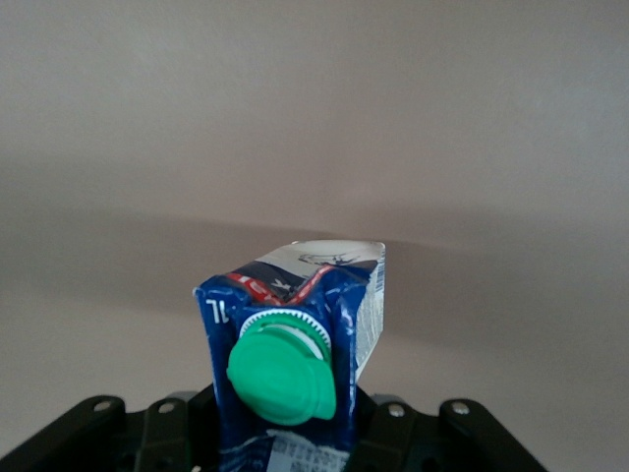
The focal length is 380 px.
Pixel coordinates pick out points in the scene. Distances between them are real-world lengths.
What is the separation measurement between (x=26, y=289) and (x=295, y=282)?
1.205 feet

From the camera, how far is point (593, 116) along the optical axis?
0.308 metres

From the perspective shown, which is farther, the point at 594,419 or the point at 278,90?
the point at 594,419

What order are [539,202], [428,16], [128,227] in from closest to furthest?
[428,16], [539,202], [128,227]

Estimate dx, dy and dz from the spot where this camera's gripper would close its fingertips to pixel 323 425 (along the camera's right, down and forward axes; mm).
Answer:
(13, -4, -51)

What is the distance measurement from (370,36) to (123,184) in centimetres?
24.7

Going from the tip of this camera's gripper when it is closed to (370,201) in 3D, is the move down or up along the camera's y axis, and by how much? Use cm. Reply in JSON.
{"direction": "up", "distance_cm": 9.2}

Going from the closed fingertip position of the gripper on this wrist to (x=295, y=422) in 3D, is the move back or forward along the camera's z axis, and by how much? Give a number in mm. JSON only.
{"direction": "back", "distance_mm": 56}

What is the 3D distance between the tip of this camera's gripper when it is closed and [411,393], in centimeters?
26.3

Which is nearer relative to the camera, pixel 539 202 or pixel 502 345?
pixel 539 202

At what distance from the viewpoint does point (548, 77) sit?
30.2 centimetres

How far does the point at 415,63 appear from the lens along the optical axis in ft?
0.996

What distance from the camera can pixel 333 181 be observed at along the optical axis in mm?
331

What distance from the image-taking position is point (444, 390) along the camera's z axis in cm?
38.1

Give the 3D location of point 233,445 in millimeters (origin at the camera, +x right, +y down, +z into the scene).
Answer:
(-26, 64, 116)

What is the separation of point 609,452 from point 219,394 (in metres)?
0.463

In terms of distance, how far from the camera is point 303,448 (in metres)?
0.112

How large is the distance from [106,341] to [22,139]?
0.673 ft

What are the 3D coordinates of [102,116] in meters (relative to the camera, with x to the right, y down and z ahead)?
(-0.185, -0.105, 0.326)

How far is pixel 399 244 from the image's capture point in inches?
13.51

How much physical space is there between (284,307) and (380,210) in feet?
0.780

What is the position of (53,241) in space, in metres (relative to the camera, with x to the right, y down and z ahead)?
(-0.250, 0.004, 0.358)

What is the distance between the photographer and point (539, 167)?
1.051 feet

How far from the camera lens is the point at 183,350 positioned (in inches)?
15.05

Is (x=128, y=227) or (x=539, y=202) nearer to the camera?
(x=539, y=202)

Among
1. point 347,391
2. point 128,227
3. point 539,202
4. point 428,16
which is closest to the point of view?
point 347,391

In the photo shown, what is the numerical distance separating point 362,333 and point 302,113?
0.727 feet
